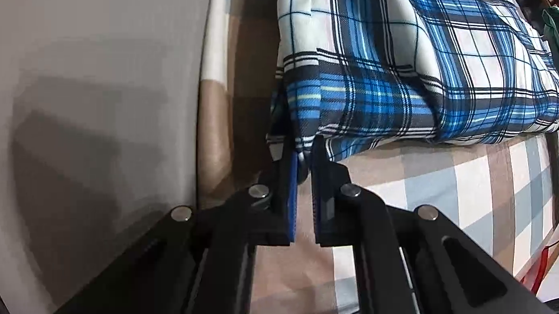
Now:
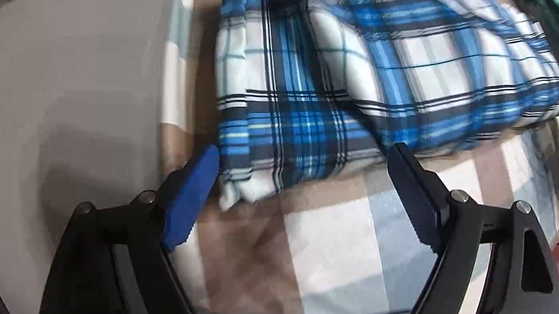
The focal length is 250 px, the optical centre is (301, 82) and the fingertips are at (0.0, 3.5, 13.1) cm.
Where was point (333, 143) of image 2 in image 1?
[399, 115]
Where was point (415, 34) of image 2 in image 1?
[463, 25]
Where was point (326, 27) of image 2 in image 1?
out of view
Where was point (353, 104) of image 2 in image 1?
[418, 80]
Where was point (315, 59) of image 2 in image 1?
[379, 31]
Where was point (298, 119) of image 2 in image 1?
[370, 87]
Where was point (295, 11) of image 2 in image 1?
out of view
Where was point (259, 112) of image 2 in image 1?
[331, 74]
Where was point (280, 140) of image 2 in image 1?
[352, 105]
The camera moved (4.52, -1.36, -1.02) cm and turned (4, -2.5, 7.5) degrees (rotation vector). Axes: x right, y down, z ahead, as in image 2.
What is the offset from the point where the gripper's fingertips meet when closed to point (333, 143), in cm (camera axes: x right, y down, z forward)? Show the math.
In image 1: (399, 115)
Lens distortion: small
With the camera's turn undone = (399, 115) rotated by (-4, 2.5, -7.5) degrees = (418, 119)
Disparity in x = 418 - 333 = 85 px
Pixels from centre = 418 - 301 = 117 px
Depth = (focal length * move right - pixels from centre * move ahead) / disparity = (250 * 4.52 - 117 * (-1.02)) / 85 = (1130 - (-119.34)) / 85 = 1249.34 / 85 = 14.7 cm
Right of the camera = (x - centre x) * depth / focal length = (333 - 301) * 14.7 / 250 = 1.9 cm
Down from the camera = (y - centre y) * depth / focal length = (143 - 82) * 14.7 / 250 = 3.6 cm
From the fingertips = (right, down, depth) - fingertips = (1.9, 3.6, 14.7) - (0.0, 3.5, 13.1) = (1.9, 0.1, 1.6) cm
Between the fingers? no
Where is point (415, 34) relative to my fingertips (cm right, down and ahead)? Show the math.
In image 1: (463, 25)
Lens distortion: too large to triangulate
Depth by eye ≈ 17.8 cm
Right of the camera ≈ 8.8 cm
Down from the camera ≈ -3.8 cm
From the fingertips = (right, down, depth) - fingertips = (8.8, -3.8, 17.8) - (0.0, 3.5, 13.1) = (8.8, -7.3, 4.7) cm
Between the fingers? no
